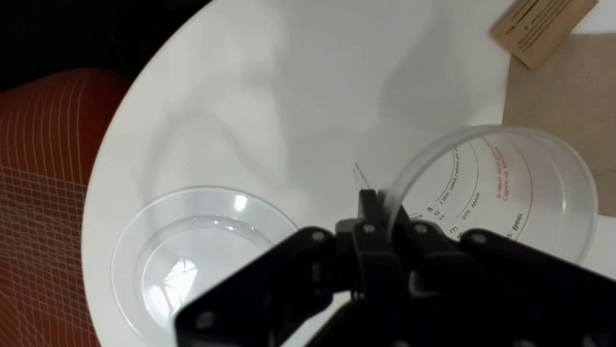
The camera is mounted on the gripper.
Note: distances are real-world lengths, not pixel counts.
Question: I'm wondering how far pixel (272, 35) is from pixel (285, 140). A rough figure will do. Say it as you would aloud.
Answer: Eight centimetres

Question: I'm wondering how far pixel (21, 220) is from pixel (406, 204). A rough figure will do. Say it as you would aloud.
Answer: Sixty-one centimetres

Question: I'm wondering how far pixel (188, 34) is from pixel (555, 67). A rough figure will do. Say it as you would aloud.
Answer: Twenty-eight centimetres

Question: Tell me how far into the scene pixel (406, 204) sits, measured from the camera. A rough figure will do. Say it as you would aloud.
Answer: Twenty-six centimetres

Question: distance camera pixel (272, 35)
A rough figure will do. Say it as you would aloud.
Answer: Twenty-six centimetres

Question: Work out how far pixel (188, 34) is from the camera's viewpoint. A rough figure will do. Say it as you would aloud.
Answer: Twenty-six centimetres

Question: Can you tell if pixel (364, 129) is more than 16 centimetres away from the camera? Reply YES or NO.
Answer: YES

